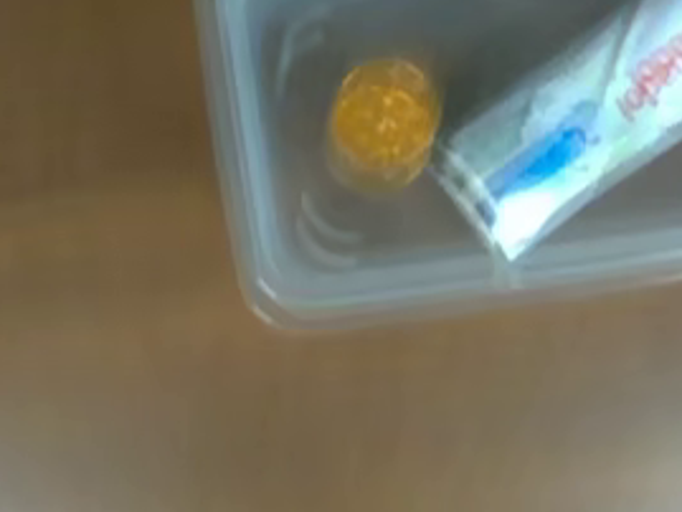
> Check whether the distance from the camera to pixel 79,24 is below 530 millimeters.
Yes.
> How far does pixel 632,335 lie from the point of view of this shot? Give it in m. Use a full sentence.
Pixel 632,335 is at a depth of 0.366 meters.
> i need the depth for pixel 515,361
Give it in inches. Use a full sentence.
Pixel 515,361 appears at a camera distance of 14.4 inches.
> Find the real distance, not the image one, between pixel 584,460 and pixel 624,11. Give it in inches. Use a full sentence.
Going straight from pixel 584,460 to pixel 624,11 covers 7.4 inches.
